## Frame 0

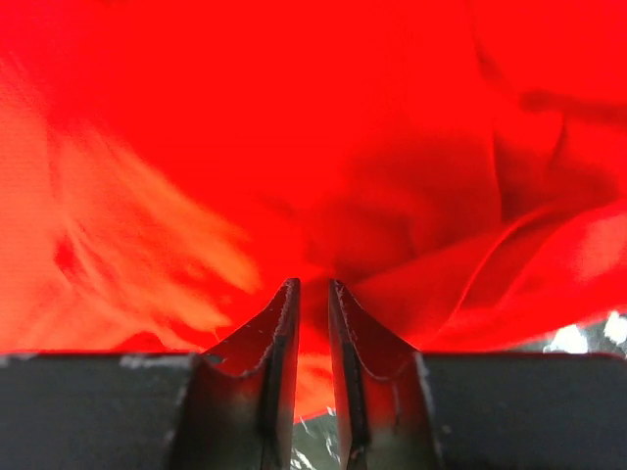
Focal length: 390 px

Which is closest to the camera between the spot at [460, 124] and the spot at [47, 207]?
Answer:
spot at [460, 124]
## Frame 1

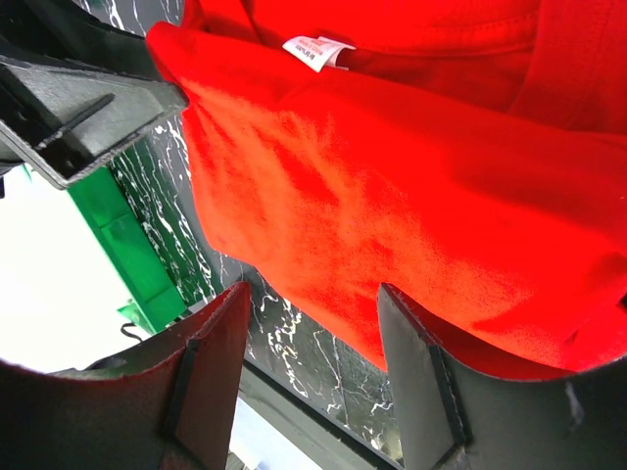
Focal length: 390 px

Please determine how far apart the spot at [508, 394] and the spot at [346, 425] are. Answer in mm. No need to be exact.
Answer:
398
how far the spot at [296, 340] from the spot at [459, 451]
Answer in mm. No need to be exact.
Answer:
325
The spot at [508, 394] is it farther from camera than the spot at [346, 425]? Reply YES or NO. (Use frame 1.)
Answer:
NO
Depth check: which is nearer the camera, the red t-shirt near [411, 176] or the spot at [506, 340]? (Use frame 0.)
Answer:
red t-shirt near [411, 176]
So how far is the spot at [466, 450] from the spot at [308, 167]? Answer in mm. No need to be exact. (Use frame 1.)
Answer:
142
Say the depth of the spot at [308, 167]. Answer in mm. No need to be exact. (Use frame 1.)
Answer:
186
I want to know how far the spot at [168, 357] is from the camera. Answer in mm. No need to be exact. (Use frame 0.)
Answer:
34
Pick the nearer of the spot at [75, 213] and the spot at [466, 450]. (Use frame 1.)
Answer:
spot at [466, 450]
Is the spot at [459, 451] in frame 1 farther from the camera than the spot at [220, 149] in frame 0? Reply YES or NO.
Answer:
NO
